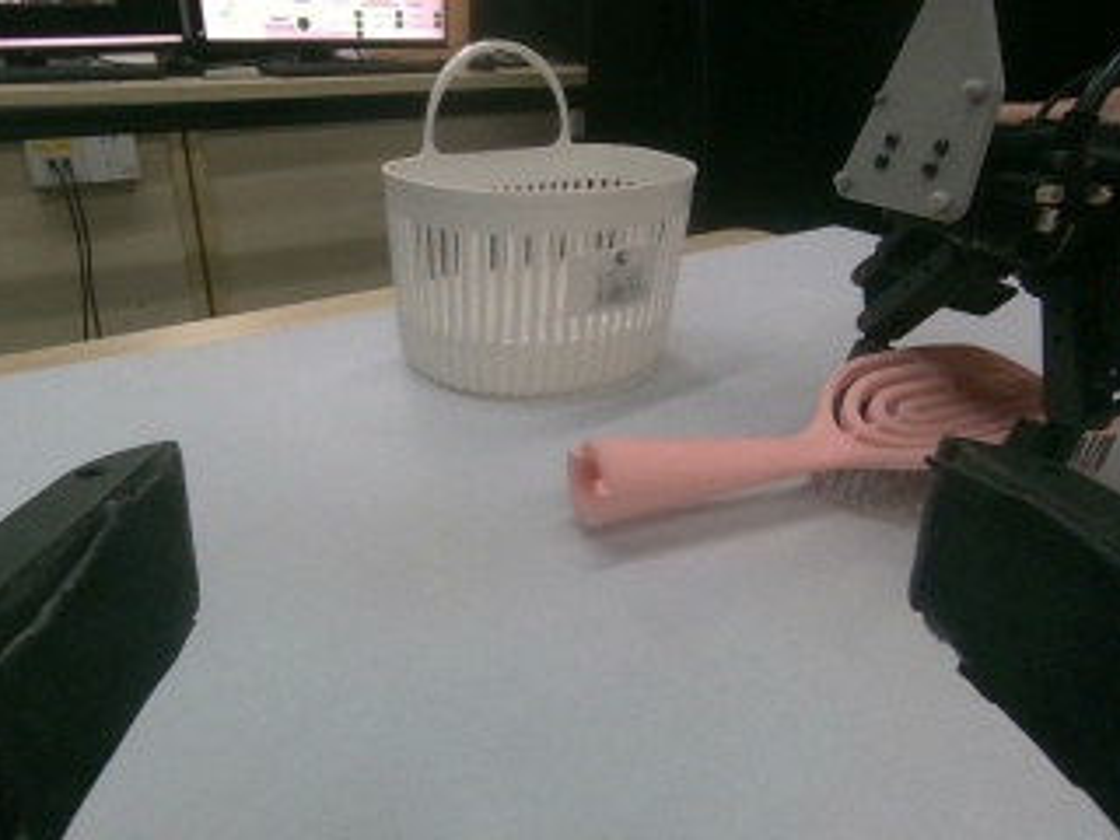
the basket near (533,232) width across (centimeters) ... 14.3
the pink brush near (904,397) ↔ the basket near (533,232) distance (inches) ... 6.4
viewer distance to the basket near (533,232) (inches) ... 12.7
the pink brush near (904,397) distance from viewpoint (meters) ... 0.299
